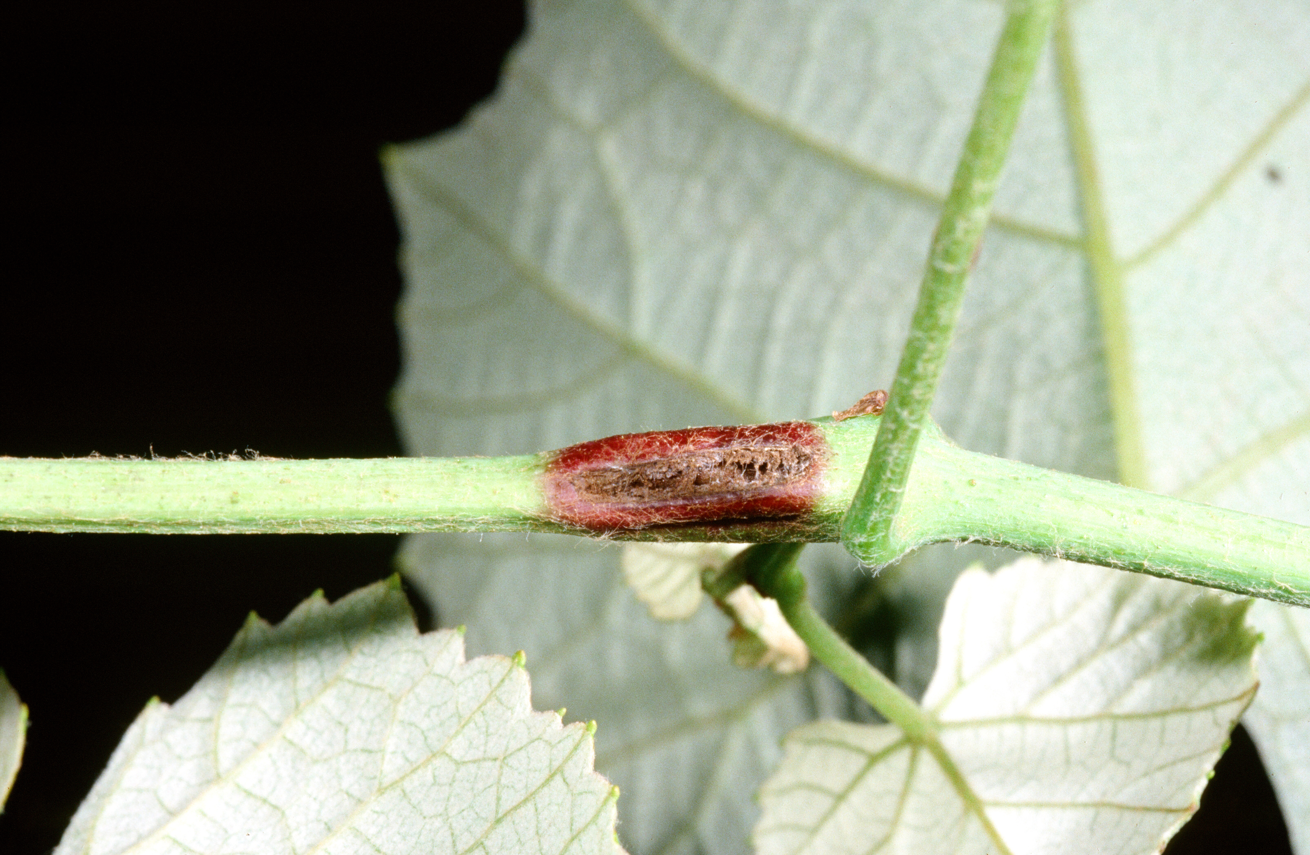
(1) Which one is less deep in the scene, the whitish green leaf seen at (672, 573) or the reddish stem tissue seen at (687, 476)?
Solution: the reddish stem tissue
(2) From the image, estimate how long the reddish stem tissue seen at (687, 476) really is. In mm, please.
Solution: 18 millimetres
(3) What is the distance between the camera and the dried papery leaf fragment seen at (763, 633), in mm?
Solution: 118 millimetres
